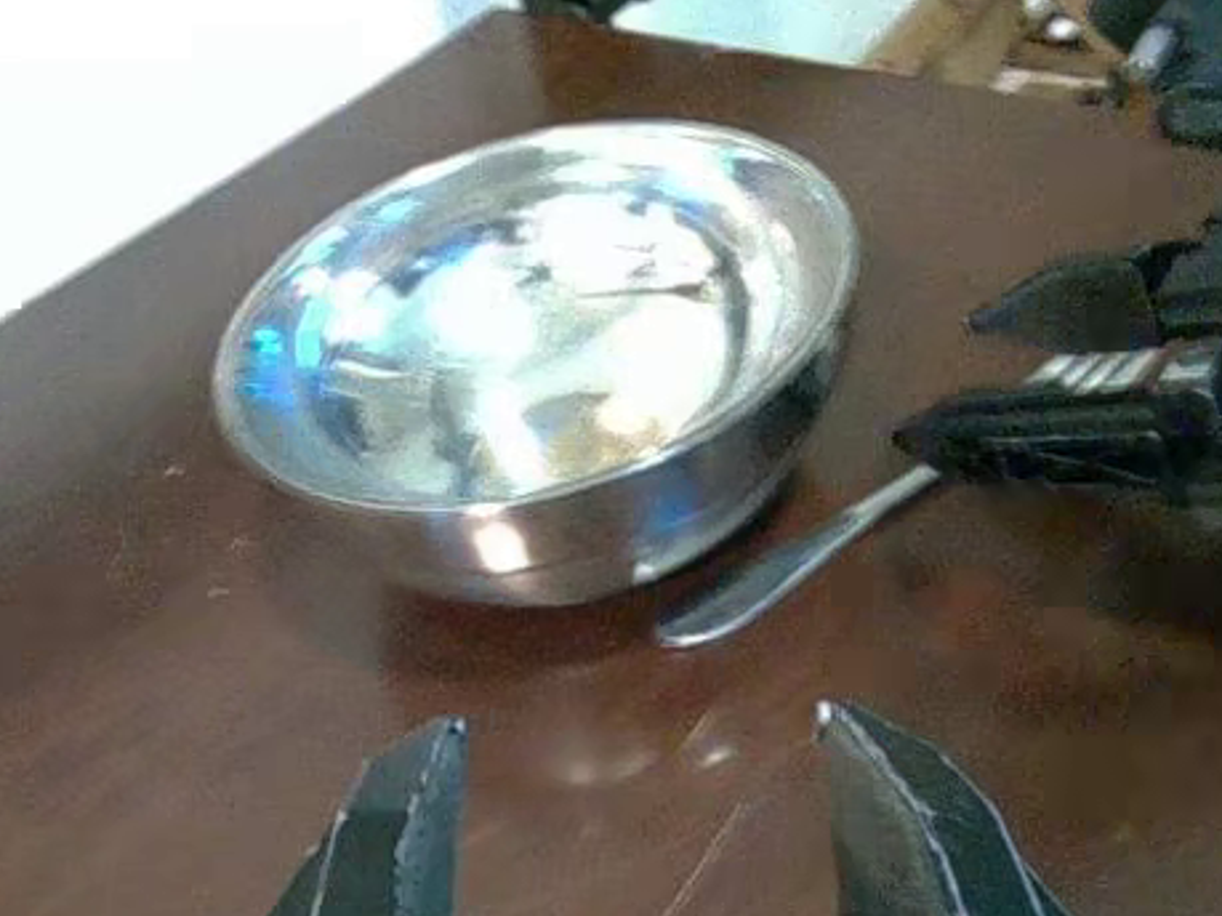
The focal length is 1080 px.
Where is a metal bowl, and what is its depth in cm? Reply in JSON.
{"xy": [541, 366], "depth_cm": 31.0}
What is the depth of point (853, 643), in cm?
25.5
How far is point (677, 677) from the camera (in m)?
0.261
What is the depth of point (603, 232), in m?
0.320
